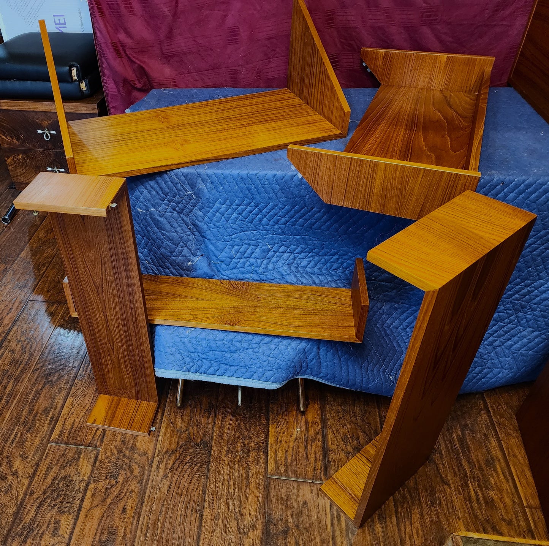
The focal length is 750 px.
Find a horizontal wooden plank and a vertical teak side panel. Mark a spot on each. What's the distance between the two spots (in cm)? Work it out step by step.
Horizontal wooden plank: pixel (196, 133), depth ≈ 210.7 cm
Vertical teak side panel: pixel (437, 368), depth ≈ 171.9 cm
Offset across the image ≈ 84.7 cm
Depth offset = 210.7 - 171.9 = 38.8 cm
Distance = √(offset across the image² + depth offset²) = √(84.7² + 38.8²) = 93.2 cm
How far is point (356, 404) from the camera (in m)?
2.193
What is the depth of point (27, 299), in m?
2.485
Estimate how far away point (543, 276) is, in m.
2.073
